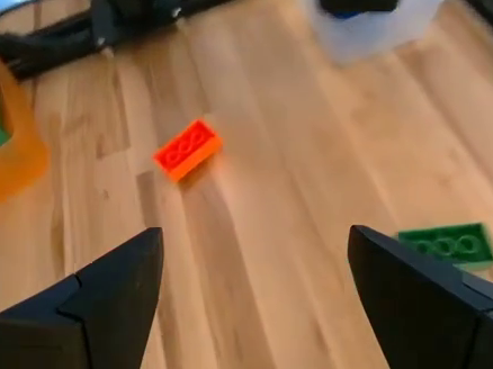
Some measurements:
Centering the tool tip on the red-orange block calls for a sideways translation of 4 centimeters to the left.
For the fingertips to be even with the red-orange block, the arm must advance 26 centimeters.
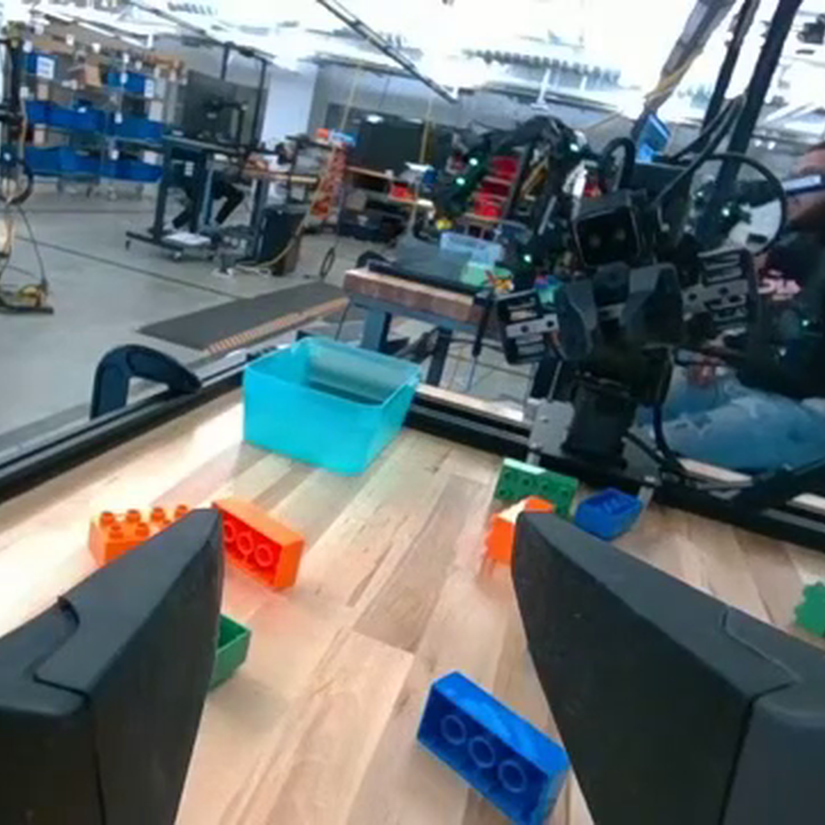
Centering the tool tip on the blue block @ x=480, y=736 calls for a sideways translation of 6 centimeters to the right.
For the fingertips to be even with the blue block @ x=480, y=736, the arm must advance 16 centimeters.
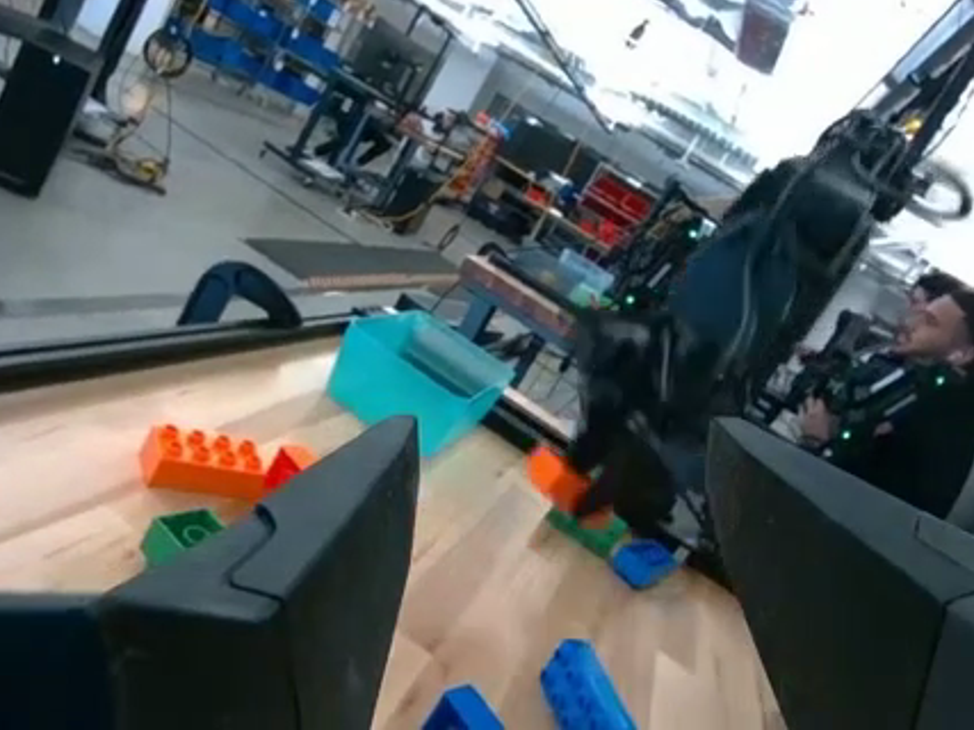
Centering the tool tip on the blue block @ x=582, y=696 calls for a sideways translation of 3 centimeters to the right.
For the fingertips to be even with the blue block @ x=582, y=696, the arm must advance 21 centimeters.
